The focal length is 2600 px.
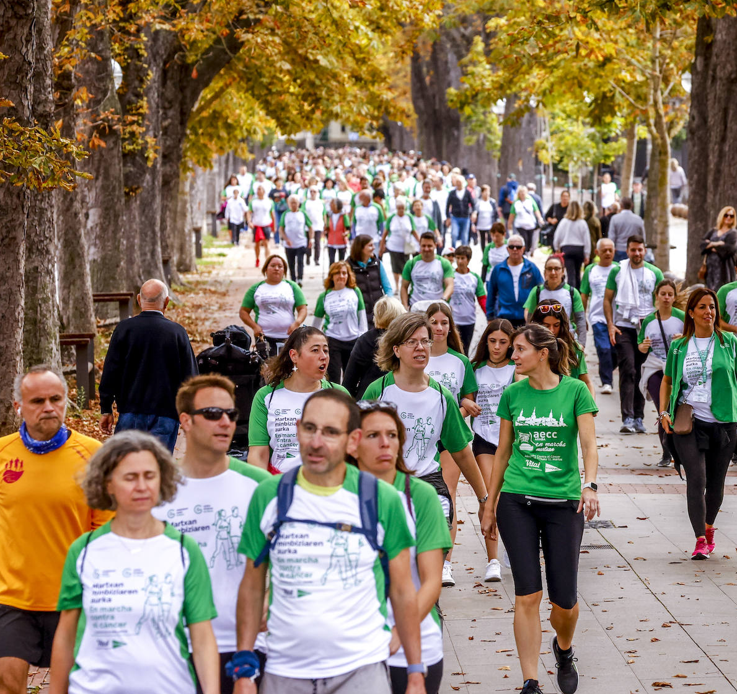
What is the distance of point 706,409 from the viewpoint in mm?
17828

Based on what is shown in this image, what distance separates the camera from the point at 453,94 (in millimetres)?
58624

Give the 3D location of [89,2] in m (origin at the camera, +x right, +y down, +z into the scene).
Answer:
(-3.55, -4.38, 33.07)

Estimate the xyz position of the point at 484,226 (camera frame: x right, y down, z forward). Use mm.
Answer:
(2733, -2850, 61357)

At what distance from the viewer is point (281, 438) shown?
13589 millimetres

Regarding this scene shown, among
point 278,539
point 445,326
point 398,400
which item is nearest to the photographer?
point 278,539

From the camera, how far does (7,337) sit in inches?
836

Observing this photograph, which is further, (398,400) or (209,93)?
(209,93)

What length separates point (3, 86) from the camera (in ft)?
71.2

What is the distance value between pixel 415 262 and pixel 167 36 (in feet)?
62.5

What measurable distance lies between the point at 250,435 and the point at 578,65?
39416 millimetres

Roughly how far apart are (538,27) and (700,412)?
17.6 meters

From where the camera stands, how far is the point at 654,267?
90.5ft

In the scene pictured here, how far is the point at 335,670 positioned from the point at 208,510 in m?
1.37

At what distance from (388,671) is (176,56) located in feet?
126

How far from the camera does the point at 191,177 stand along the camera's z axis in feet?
239

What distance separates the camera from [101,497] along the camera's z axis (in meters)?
8.49

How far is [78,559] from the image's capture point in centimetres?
836

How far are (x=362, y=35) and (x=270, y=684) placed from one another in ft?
132

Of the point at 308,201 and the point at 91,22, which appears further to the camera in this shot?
the point at 308,201

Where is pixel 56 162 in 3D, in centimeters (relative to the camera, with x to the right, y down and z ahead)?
(-239, -141, 1992)

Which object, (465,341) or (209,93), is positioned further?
(209,93)

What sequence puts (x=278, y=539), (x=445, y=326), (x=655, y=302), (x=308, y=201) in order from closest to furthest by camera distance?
(x=278, y=539), (x=445, y=326), (x=655, y=302), (x=308, y=201)
